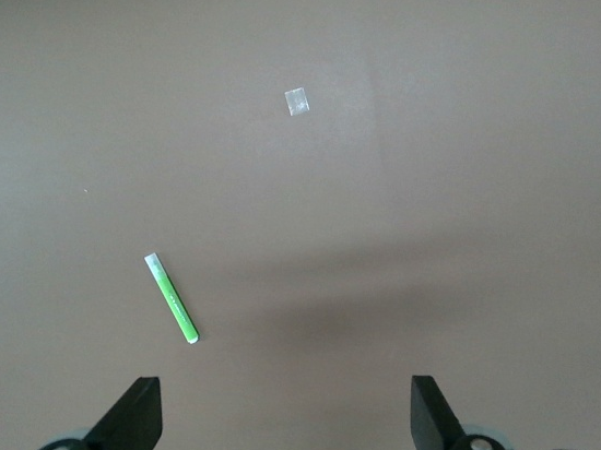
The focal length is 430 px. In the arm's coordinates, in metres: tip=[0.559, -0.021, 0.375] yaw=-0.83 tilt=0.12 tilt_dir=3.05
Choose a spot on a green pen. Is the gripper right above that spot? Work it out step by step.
Green pen: at (155, 267)
Spot straight below the gripper: (331, 224)
Offset right in the picture: about -0.233 m
Offset up in the picture: about -0.054 m
Picture right, in the arm's axes = (cos(yaw), sin(yaw)) = (cos(-0.83), sin(-0.83)) = (0.675, -0.738)
Picture up, in the arm's axes = (-sin(yaw), cos(yaw)) = (0.738, 0.675)
Move = offset right * picture right + offset up * picture up = -0.233 * (0.675, -0.738) + (-0.054) * (0.738, 0.675) = (-0.197, 0.136) m
Target = tip + move = (0.559, -0.021) + (-0.197, 0.136) = (0.362, 0.115) m
Length of the move = sqrt((-0.197)^2 + 0.136^2) = 0.239 m
Lined up (within 0.02 m)? 0.239 >= 0.02, so no
